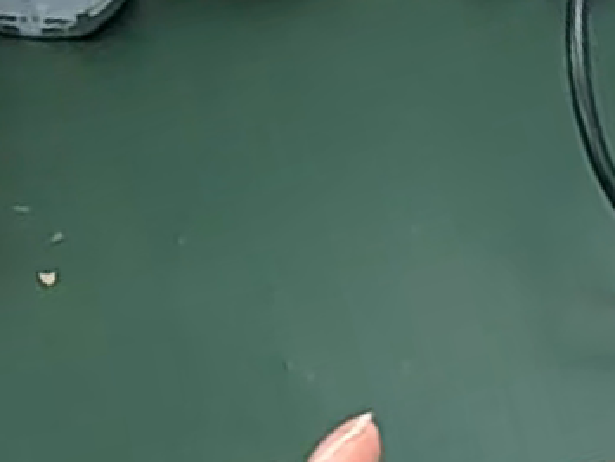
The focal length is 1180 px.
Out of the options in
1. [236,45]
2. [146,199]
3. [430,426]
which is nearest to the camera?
[430,426]

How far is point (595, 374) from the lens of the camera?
1.331ft

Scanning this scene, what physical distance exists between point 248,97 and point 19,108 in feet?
0.310

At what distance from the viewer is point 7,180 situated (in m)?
0.458

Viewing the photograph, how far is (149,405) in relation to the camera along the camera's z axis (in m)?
0.411

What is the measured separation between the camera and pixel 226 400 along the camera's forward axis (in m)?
0.408

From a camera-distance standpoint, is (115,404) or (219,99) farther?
(219,99)

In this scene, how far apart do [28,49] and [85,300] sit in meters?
0.130

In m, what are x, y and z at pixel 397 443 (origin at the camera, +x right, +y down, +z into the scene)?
(0.030, 0.070, 0.395)

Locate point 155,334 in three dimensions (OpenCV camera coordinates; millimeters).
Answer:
(-54, 37, 422)

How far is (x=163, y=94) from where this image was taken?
48.1cm

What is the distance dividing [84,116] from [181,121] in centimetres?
4.0

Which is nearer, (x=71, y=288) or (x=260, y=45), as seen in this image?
(x=71, y=288)

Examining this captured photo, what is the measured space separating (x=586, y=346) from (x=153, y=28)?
0.737ft

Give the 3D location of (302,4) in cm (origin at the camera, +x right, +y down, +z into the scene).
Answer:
(-0.2, -9.9, 50.9)

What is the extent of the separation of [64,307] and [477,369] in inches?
5.84

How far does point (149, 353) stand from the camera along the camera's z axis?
1.375 ft

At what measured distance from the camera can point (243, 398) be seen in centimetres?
40.7

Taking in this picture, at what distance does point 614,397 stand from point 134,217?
0.184 m

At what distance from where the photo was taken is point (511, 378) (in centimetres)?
40.7

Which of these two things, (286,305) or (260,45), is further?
(260,45)

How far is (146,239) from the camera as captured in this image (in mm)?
440

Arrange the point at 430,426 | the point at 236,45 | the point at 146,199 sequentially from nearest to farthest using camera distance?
the point at 430,426 < the point at 146,199 < the point at 236,45
